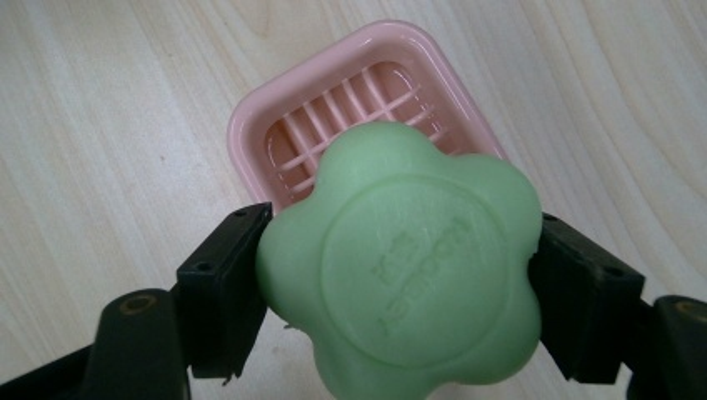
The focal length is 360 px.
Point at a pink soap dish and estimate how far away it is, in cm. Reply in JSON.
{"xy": [250, 132], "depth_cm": 12.9}
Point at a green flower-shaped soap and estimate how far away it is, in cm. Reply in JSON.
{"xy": [401, 267], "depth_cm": 6.9}
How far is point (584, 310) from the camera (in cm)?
6.7
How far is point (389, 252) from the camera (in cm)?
6.9
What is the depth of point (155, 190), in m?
0.163
